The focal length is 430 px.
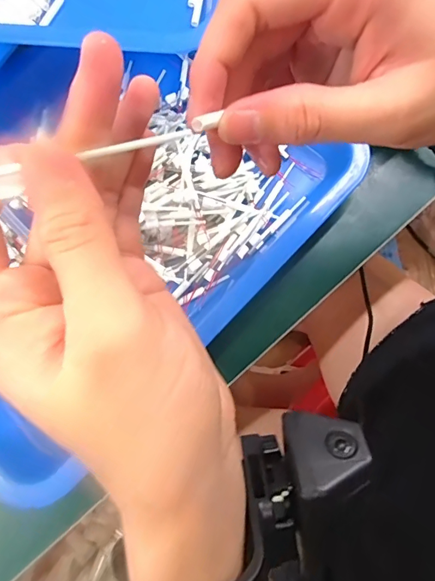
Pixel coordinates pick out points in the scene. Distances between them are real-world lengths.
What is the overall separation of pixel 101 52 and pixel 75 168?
3.3 cm

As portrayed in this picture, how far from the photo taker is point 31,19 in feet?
0.882

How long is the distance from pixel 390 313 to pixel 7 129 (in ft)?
1.425

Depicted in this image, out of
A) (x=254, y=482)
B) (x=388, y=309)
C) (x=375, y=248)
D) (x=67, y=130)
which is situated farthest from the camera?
(x=388, y=309)

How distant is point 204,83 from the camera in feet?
0.430

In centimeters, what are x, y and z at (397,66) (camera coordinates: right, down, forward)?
(5.9, -7.4, 13.4)

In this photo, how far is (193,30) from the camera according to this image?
0.270 metres

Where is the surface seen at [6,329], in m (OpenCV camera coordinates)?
(-0.056, 0.009, 0.117)

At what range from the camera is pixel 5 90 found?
1.062 ft

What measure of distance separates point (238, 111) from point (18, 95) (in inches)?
10.76

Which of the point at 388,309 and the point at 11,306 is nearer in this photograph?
the point at 11,306

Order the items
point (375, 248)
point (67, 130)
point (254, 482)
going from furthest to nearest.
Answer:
1. point (375, 248)
2. point (254, 482)
3. point (67, 130)

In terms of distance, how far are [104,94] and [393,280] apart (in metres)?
0.473

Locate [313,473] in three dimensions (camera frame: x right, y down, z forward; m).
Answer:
(0.033, 0.061, 0.160)

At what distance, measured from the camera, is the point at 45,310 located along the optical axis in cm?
12.2

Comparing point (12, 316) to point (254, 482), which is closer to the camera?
point (12, 316)

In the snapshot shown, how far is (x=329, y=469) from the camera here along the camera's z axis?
0.161 m

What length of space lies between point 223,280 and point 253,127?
0.181 meters

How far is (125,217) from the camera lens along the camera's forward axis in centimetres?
16.3

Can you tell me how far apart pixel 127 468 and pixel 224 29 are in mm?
128

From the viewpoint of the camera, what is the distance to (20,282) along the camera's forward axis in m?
0.124

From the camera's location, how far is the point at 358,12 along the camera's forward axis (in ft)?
0.408
